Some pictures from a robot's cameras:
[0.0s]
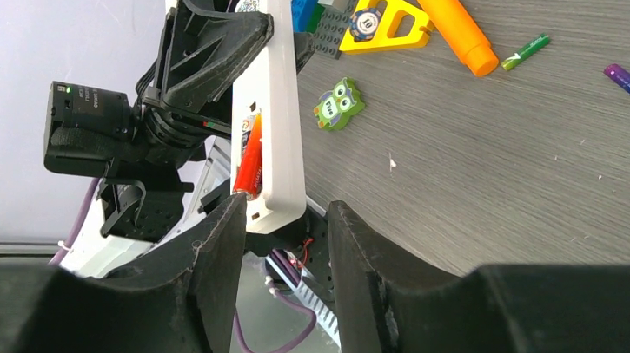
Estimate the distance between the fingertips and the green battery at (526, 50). Close to 32.4 cm.
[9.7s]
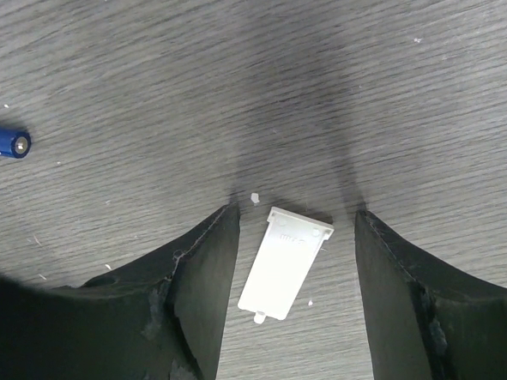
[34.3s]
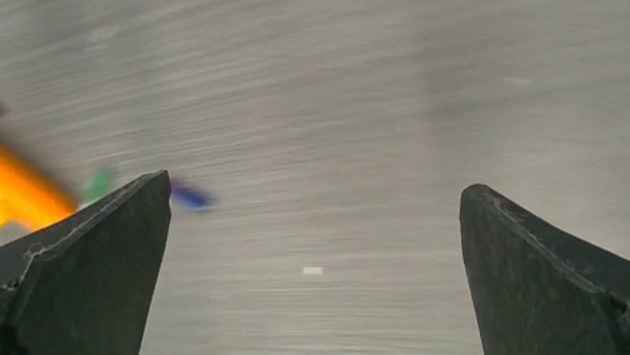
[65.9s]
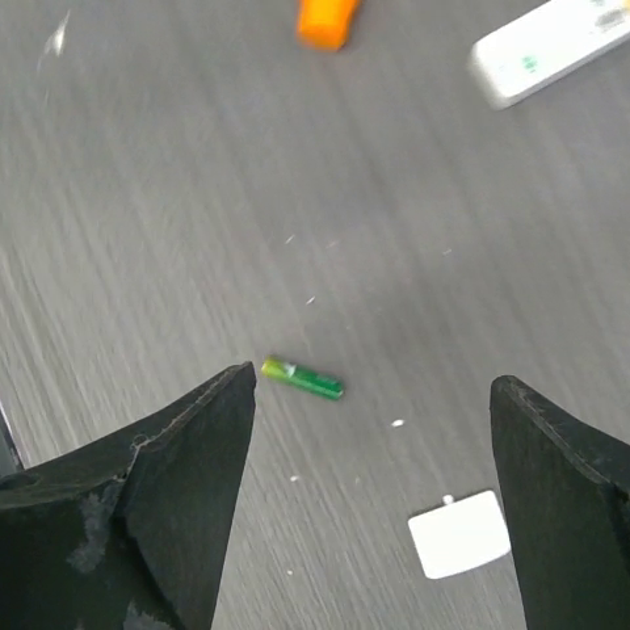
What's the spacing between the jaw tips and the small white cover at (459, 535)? The fingertips are 18.8 cm from the small white cover at (459, 535).
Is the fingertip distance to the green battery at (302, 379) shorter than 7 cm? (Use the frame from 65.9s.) No.
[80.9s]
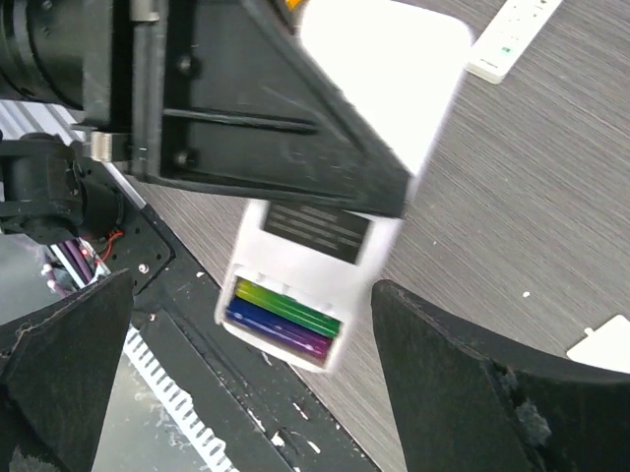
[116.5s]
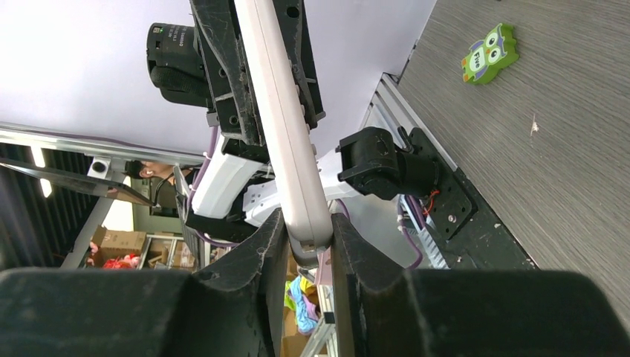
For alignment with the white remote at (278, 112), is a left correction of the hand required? Yes.
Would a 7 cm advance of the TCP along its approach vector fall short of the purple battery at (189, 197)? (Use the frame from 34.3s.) Yes.
